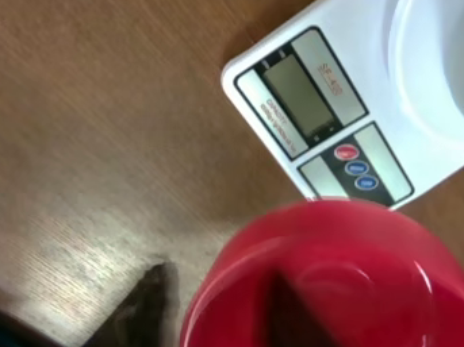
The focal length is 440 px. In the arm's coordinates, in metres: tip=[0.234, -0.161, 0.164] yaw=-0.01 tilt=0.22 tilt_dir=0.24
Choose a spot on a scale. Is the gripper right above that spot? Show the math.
Scale: at (368, 139)
Spot straight below the gripper: (158, 75)
Error right in the picture ≈ 0.126 m
Error up in the picture ≈ -0.042 m
Picture right, in the arm's axes = (cos(yaw), sin(yaw)) = (cos(-0.01), sin(-0.01)) = (1.000, -0.010)
Picture up, in the arm's axes = (-sin(yaw), cos(yaw)) = (0.010, 1.000)
Move = error right × picture right + error up × picture up = 0.126 × (1.000, -0.010) + (-0.042) × (0.010, 1.000) = (0.126, -0.043) m
New position = tip + move = (0.234, -0.161) + (0.126, -0.043) = (0.360, -0.204) m
Distance to move = √(0.126² + (-0.043)²) = 0.133 m
Lined up (within 0.02 m)? 0.133 ≥ 0.02, so no
